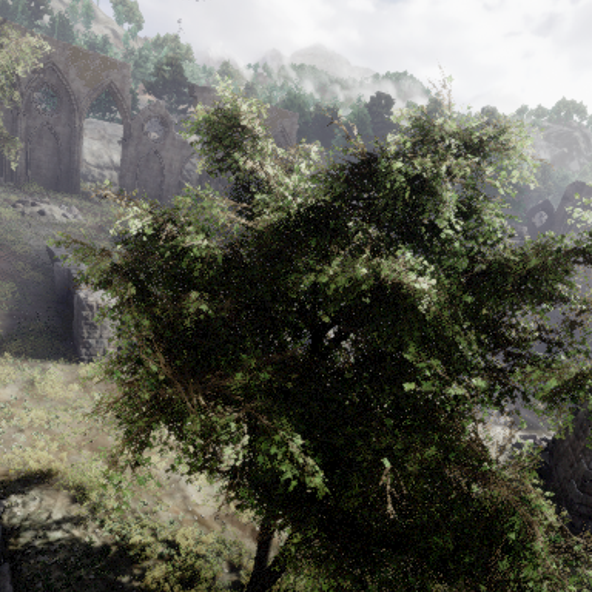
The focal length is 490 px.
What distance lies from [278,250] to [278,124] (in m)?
43.7

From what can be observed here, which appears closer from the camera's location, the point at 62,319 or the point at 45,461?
the point at 45,461

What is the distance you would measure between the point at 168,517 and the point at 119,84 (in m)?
35.8

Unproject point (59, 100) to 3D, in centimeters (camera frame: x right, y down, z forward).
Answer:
(-1694, -1345, 3682)

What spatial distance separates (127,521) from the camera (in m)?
10.8

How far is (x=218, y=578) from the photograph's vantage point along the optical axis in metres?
10.3

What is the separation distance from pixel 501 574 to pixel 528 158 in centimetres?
505

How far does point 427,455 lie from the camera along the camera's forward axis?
16.1 feet

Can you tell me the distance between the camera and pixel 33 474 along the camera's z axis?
1146 cm

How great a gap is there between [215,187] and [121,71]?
37.9ft

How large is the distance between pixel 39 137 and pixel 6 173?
3516 mm

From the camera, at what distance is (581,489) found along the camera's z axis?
50.2ft

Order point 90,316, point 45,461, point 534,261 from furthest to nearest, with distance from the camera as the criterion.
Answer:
point 90,316 → point 45,461 → point 534,261

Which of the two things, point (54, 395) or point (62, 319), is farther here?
point (62, 319)

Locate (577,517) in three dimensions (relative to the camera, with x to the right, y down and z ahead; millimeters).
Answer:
(9010, 7180, 15396)

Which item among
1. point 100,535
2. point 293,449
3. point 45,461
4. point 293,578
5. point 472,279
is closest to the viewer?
point 293,449

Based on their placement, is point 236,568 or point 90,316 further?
point 90,316

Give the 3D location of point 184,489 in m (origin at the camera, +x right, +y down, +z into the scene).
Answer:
(-3.10, 5.35, 12.75)

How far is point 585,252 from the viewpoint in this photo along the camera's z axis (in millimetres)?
6298

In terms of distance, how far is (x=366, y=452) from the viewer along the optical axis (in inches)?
209

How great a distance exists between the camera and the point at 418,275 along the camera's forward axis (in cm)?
636

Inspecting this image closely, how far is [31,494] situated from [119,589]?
11.3 ft

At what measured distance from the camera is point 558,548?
6.15m
